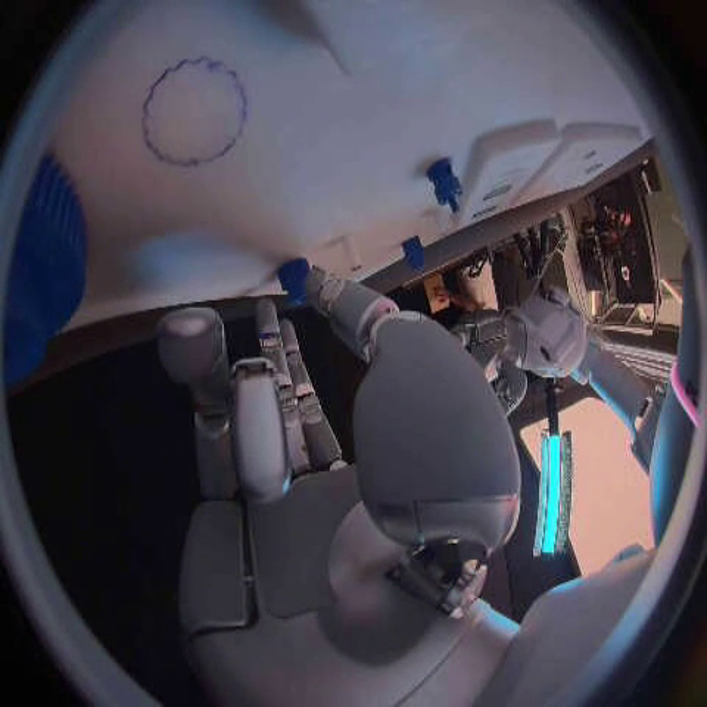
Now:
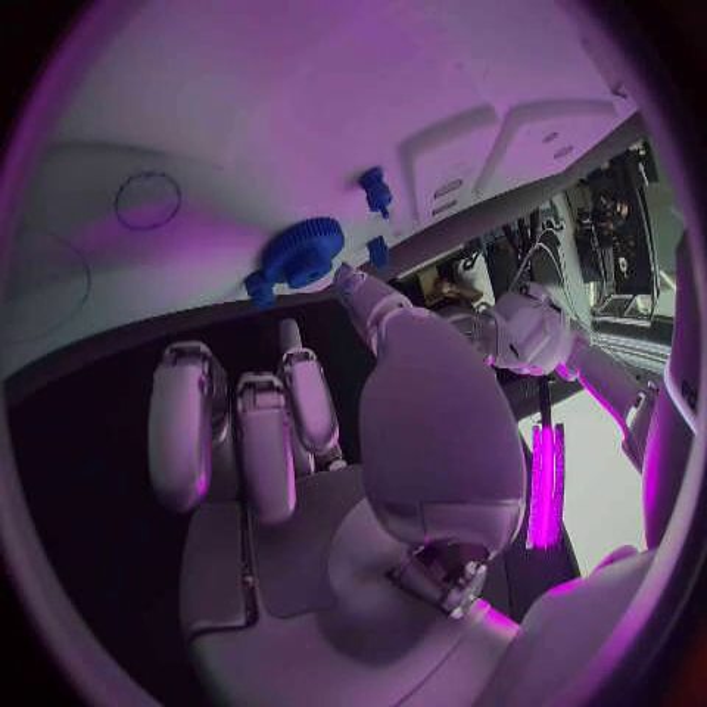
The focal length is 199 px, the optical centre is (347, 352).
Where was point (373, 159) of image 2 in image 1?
[446, 150]
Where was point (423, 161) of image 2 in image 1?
[493, 161]
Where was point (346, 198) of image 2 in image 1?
[413, 186]
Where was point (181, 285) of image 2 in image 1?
[206, 268]
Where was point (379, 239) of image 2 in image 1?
[415, 239]
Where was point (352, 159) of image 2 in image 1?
[432, 144]
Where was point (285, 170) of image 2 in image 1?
[368, 134]
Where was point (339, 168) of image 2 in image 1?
[417, 150]
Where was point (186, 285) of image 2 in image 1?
[211, 269]
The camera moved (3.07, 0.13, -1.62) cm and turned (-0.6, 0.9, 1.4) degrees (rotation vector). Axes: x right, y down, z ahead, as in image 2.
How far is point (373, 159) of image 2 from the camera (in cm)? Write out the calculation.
Same point in image 1: (446, 150)
Lens distortion: too large to triangulate
Depth by eye: about 8.2 cm
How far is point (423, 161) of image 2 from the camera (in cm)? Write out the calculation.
Same point in image 1: (493, 161)
Lens distortion: too large to triangulate
Depth by eye: about 8.2 cm
